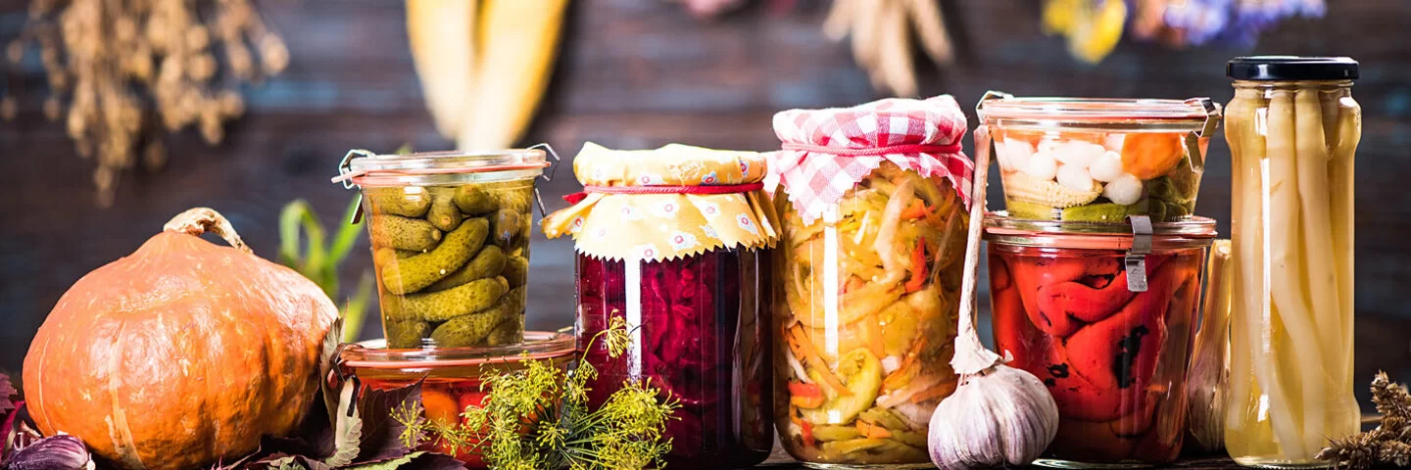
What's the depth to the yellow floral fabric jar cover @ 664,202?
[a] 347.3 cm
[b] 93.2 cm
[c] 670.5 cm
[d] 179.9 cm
b
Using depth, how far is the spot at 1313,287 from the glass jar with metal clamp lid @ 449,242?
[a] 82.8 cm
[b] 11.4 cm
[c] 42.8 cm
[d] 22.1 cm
c
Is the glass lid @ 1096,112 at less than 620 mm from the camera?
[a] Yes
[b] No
b
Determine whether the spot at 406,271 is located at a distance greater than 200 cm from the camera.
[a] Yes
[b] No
b
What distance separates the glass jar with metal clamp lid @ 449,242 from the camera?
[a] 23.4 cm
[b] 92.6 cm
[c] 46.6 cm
b
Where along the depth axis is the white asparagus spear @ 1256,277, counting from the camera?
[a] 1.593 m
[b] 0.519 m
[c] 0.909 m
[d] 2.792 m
c
